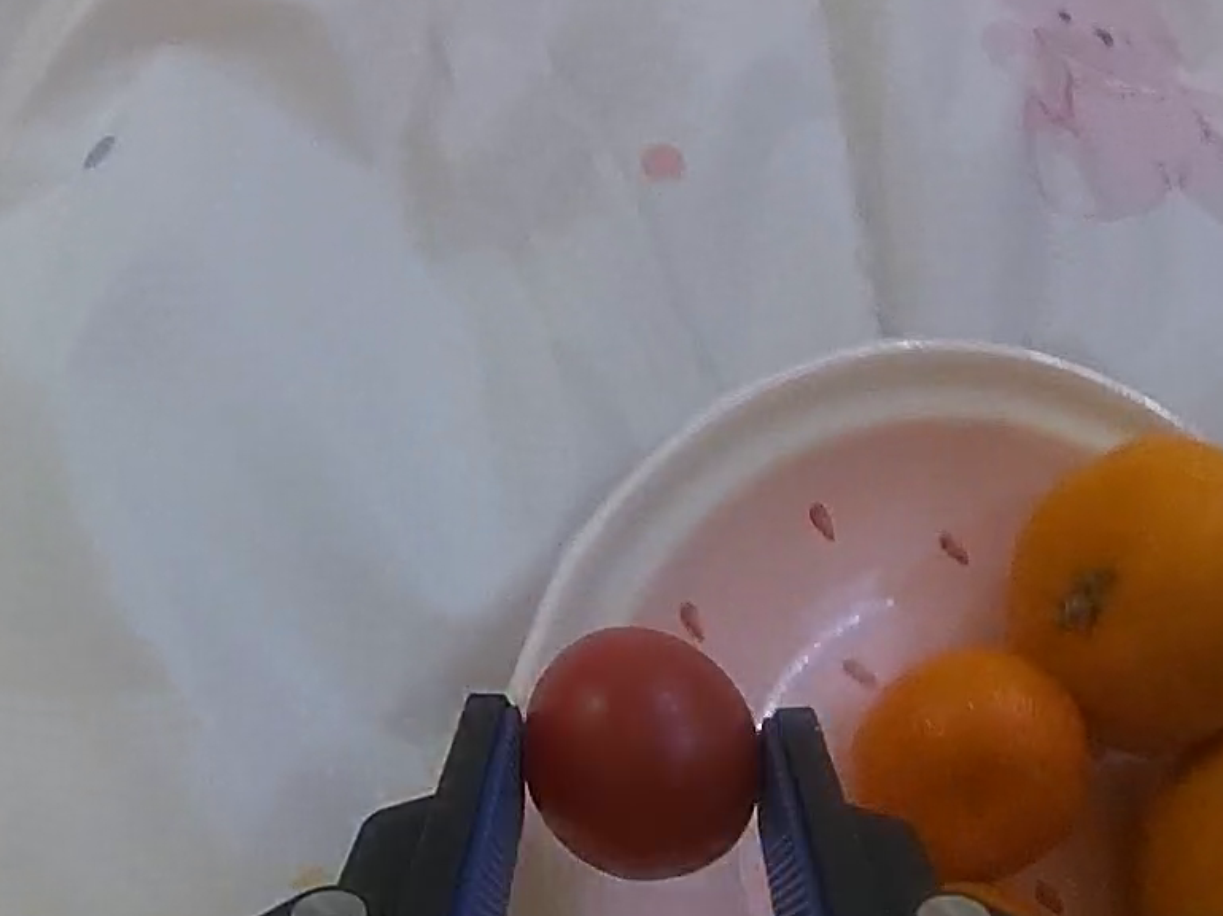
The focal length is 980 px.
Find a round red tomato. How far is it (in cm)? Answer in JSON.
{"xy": [640, 773], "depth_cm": 10.9}
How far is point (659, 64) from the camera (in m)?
0.235
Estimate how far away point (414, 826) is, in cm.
9.1
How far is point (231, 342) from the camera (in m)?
0.192
